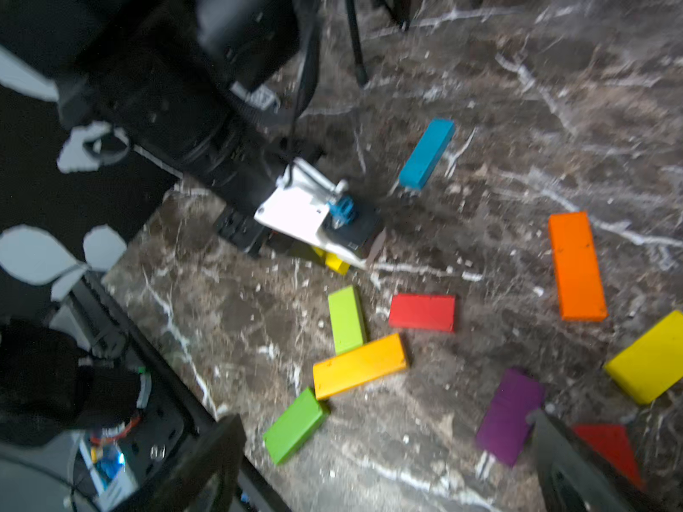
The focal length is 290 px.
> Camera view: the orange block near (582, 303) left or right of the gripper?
right
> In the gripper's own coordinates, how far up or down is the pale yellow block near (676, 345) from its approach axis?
down 1.8 inches
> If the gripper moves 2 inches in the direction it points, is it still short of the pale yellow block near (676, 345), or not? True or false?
true
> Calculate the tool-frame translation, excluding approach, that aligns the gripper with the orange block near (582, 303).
right 6.1 inches, then down 1.5 inches
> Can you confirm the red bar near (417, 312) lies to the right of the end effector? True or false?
true
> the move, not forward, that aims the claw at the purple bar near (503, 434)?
right 3.4 inches, then down 4.3 inches
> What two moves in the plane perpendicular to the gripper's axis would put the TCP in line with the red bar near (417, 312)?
right 1.2 inches, then down 2.7 inches
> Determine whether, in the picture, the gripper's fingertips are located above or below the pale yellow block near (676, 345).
below
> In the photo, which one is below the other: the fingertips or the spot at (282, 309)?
the fingertips
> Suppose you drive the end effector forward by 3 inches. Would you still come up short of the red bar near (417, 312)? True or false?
true
